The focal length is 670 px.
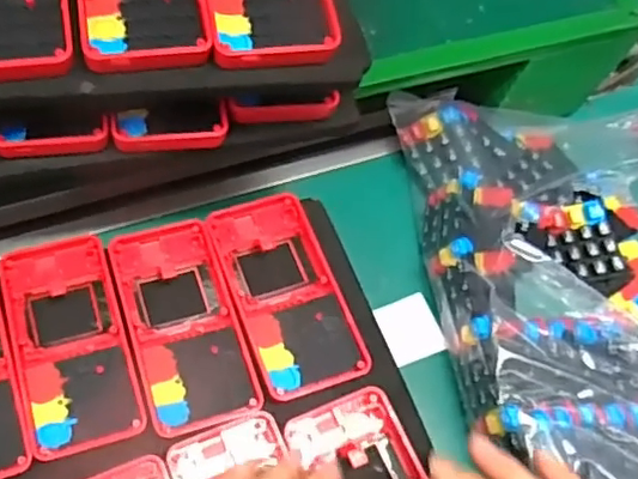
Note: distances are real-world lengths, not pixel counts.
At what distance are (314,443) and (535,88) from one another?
0.298m

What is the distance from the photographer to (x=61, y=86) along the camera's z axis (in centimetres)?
29.8

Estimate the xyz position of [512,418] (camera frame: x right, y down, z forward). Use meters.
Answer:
(0.104, 0.100, 0.403)

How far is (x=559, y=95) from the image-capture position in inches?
21.25

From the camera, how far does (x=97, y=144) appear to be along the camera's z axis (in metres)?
0.338

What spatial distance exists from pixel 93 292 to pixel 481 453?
0.739ft

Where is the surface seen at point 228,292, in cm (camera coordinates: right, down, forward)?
(-5.6, 3.1, 39.2)

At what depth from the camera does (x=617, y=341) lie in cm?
44.5

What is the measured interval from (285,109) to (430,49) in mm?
118

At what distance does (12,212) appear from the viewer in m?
0.438

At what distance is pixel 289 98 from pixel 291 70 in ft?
0.118

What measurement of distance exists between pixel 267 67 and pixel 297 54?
0.016m

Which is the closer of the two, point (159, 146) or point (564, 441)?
point (159, 146)

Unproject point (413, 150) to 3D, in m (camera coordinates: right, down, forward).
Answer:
(0.064, -0.066, 0.510)

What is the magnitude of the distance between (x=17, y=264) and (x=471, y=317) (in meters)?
0.276

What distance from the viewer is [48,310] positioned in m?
0.374

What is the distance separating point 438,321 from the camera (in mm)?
463

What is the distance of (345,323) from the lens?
39.9 cm

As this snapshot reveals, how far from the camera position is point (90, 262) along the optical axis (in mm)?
382

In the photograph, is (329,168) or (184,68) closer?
(184,68)

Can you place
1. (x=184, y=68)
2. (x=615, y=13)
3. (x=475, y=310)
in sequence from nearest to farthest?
1. (x=184, y=68)
2. (x=475, y=310)
3. (x=615, y=13)

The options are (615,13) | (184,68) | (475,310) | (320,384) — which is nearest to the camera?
(184,68)
